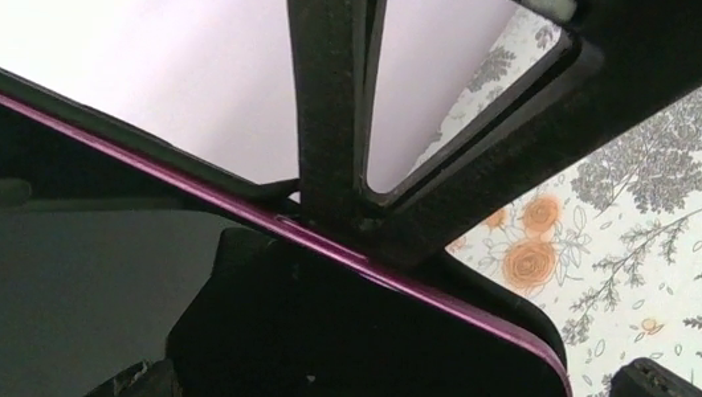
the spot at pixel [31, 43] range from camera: 33.7 centimetres.
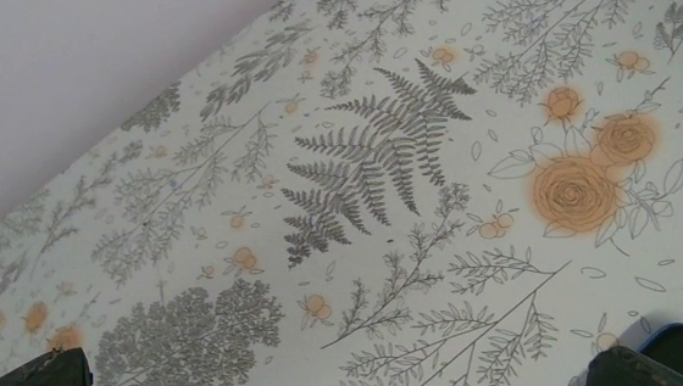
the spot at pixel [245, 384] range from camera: 29.6 centimetres.
